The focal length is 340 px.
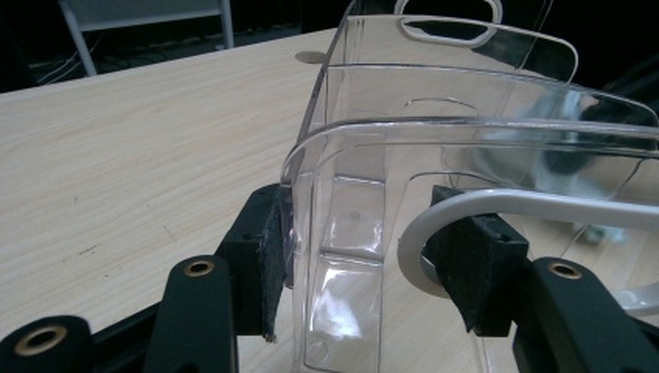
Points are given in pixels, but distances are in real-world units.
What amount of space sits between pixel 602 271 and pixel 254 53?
448 millimetres

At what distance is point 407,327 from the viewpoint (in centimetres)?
18.9

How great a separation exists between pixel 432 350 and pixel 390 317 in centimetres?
2.7

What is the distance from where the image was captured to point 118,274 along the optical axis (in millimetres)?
200

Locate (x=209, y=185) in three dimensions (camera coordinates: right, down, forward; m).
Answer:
(-0.094, -0.001, 0.263)

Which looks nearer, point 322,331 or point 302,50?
point 322,331

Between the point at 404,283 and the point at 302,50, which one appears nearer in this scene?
the point at 404,283

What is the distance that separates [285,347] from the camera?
0.175m

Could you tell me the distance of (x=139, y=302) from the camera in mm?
188

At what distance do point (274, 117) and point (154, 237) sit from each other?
0.172m

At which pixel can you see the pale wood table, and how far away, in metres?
(142,156), 0.285 metres

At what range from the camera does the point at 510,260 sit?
69 millimetres

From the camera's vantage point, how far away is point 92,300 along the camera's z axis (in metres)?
0.186

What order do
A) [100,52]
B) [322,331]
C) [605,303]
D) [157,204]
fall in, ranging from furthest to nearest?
[100,52] > [157,204] > [322,331] > [605,303]

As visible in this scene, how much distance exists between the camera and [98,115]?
0.325 metres

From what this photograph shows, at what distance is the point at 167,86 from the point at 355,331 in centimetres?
33.9

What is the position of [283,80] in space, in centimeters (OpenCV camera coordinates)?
(-5.7, -13.1, 41.3)

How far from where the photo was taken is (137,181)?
261mm
